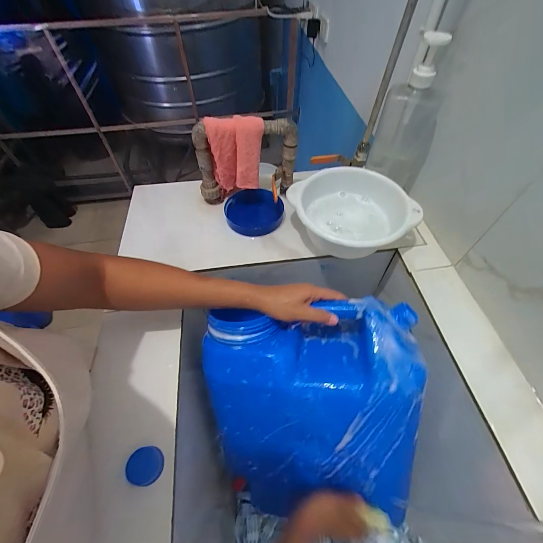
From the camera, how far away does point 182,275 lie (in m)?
0.373

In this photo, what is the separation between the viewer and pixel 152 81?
1318 millimetres

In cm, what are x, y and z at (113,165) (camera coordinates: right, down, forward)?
(-93.2, -62.6, 160.9)

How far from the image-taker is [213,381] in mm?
401

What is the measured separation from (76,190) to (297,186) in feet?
5.523

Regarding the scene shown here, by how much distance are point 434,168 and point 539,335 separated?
0.339m

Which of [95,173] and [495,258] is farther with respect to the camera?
[95,173]

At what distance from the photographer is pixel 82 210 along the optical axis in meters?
1.721

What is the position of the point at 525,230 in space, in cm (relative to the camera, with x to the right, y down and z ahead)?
(34.1, -5.5, 36.7)

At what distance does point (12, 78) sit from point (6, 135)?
0.264 meters

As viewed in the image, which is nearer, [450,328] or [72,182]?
[450,328]

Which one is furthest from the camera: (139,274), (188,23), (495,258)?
(188,23)

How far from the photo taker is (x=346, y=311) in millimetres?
396

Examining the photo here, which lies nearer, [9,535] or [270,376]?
[9,535]

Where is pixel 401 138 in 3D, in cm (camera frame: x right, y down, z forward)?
(24.4, -25.1, 51.5)

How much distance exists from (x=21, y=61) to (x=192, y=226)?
4.713 ft

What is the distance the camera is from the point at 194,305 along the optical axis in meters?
0.384

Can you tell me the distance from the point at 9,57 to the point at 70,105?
0.807ft

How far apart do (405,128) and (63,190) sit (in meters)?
1.848

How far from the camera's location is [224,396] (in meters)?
0.405

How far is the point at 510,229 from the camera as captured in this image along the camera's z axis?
0.387 meters

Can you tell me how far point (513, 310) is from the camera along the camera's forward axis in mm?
394

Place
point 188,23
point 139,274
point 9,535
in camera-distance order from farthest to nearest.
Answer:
1. point 188,23
2. point 139,274
3. point 9,535
